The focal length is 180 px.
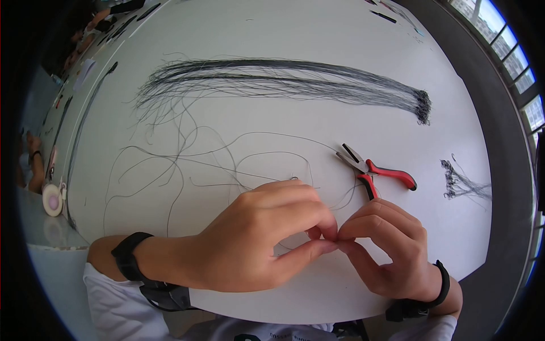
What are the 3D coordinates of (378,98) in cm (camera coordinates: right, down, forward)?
(14.5, -11.3, 22.2)

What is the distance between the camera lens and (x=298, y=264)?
10.8 centimetres

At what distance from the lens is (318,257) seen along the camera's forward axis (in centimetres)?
11.8

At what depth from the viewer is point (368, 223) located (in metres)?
0.11

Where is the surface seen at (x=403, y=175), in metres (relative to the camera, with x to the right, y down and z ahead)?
(0.152, 0.004, 0.186)

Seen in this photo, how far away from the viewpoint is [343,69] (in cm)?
22.9

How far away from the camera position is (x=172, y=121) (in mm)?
199

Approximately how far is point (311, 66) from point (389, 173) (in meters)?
0.19

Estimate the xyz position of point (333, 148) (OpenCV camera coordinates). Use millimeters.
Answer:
(57, -28, 198)

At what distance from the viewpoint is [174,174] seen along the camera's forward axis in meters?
0.18

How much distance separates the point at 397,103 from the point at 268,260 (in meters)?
0.28

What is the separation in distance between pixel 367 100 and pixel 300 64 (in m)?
0.11

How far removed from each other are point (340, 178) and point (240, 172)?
4.47 inches

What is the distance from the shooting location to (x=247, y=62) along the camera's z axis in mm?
225

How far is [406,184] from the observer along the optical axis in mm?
190

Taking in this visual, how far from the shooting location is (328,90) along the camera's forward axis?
0.22 metres

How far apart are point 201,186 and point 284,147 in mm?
105

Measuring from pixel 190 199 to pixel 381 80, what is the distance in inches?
13.02
